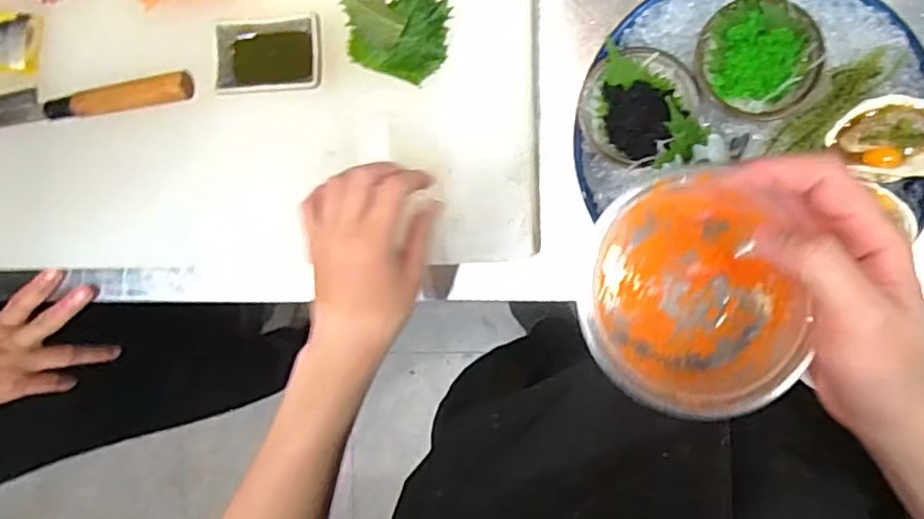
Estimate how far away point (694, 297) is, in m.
0.28
